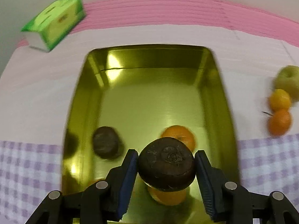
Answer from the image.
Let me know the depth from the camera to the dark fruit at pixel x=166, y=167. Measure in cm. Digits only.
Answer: 9.3
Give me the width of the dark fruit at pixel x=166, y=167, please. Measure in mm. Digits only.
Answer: 35
